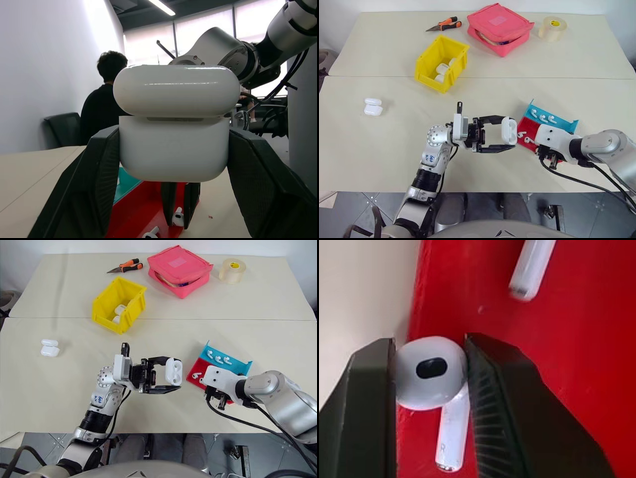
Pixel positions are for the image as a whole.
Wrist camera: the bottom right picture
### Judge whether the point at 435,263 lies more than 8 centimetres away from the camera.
yes

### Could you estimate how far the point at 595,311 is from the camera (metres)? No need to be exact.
Estimated at 0.12 metres.

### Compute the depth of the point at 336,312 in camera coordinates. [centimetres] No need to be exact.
Around 11 centimetres.

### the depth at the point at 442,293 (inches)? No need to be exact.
4 inches, roughly.

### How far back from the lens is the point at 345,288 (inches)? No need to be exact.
Estimated at 4 inches.

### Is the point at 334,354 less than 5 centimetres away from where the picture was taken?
no

